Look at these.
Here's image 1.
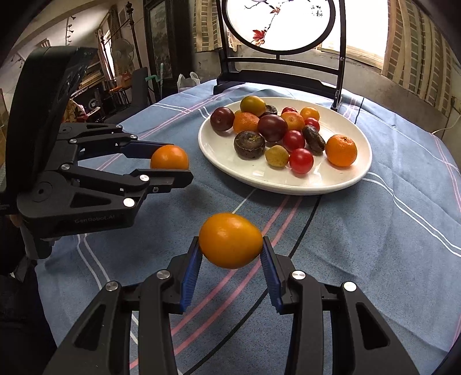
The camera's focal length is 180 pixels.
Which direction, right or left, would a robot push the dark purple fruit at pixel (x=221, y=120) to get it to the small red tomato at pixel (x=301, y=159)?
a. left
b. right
b
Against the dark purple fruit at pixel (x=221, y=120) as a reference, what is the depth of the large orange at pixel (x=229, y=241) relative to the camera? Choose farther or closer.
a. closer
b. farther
a
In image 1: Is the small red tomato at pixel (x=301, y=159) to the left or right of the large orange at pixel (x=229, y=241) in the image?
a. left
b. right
b
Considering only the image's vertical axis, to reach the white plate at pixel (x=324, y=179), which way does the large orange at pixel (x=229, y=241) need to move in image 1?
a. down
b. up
b
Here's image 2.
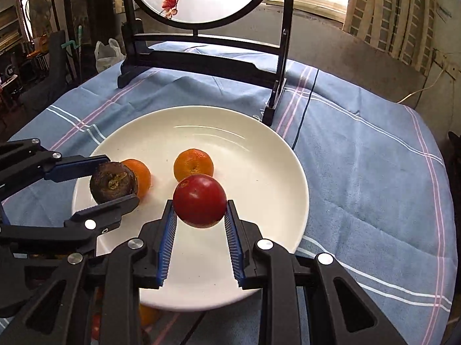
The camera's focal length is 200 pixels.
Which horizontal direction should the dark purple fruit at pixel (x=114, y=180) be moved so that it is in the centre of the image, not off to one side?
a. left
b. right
b
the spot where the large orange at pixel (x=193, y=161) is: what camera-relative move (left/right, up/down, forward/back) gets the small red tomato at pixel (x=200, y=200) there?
0.3 inches left; 0.7 inches up; 4.3 inches forward.
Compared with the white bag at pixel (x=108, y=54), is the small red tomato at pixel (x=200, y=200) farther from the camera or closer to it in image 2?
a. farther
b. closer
b
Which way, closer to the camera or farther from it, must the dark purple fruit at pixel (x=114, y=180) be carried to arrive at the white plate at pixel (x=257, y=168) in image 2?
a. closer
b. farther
b
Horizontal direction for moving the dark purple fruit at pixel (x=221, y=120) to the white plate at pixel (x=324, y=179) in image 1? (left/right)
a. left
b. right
b
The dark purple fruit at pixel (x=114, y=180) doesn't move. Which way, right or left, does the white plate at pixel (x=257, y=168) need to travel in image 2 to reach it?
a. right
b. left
b
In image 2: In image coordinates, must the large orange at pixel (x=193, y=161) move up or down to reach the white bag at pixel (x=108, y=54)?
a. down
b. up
b
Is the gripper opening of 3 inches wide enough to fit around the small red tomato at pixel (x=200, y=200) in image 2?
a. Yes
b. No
a
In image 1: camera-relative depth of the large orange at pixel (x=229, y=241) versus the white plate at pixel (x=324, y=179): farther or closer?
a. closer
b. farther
a
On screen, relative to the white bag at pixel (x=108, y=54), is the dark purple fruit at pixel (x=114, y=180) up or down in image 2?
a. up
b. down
b
